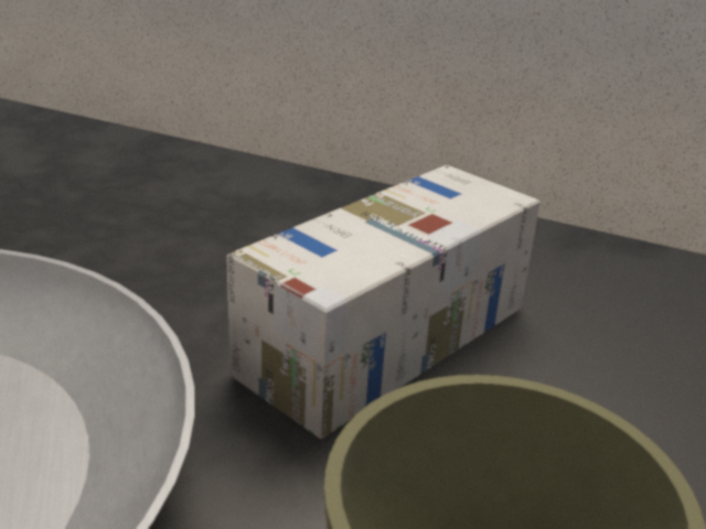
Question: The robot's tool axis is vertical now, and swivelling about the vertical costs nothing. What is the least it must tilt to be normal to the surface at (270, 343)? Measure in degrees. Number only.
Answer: 90

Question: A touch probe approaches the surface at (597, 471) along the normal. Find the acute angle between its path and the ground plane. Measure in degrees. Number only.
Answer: 13

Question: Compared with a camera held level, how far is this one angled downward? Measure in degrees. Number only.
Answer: 30

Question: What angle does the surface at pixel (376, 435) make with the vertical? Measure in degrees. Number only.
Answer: 7

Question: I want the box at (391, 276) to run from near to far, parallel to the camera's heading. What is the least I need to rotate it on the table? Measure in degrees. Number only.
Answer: 42

